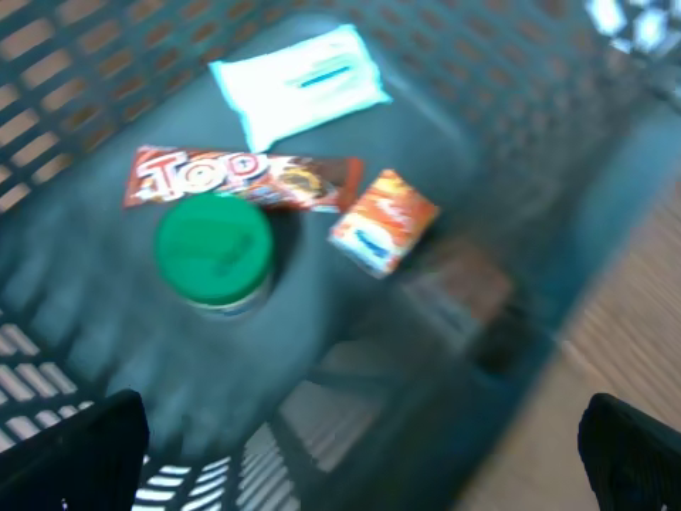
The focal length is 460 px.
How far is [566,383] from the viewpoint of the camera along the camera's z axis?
389 millimetres

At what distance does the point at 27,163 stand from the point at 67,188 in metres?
0.04

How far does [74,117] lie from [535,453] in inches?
16.86

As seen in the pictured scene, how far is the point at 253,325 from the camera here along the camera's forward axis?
0.34 metres

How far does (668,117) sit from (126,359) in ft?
1.10

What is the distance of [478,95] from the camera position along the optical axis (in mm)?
377

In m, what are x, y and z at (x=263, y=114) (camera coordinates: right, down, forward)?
(-0.062, -0.114, 0.375)

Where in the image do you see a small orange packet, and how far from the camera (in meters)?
(386, 220), 0.348 meters

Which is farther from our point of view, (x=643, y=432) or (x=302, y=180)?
(x=302, y=180)

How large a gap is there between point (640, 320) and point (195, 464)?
40.1cm

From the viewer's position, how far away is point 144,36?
31.0 centimetres

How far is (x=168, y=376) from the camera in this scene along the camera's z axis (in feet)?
1.08

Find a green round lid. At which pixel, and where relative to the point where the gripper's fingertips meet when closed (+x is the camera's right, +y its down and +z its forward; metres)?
[214,251], offset (-0.076, -0.036, 0.176)

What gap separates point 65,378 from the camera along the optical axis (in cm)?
30.3

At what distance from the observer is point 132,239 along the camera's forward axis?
1.157ft

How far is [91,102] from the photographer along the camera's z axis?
31.9 cm

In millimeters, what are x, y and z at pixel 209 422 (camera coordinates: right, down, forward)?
(-90, 115, 322)

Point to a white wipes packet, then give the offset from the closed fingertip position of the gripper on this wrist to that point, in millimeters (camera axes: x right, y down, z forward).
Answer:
(301, 83), offset (-35, -178, 291)

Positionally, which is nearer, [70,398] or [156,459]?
[70,398]

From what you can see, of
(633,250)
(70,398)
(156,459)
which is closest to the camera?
(70,398)
